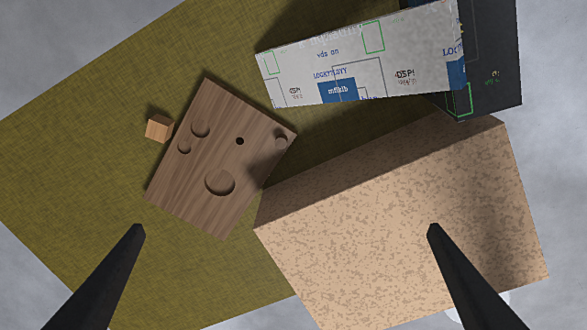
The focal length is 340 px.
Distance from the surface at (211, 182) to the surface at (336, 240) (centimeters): 17.5
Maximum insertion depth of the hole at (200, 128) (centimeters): 0.6
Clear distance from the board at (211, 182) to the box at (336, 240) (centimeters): 0.6
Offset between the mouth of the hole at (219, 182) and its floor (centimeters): 0.8
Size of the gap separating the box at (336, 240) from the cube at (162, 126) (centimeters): 13.1
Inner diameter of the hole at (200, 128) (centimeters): 2.3
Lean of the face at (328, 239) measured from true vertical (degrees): 90
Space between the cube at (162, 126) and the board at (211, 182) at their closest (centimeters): 0.5
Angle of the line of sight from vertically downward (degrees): 24
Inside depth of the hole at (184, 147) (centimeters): 0.5
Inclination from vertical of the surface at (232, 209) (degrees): 90
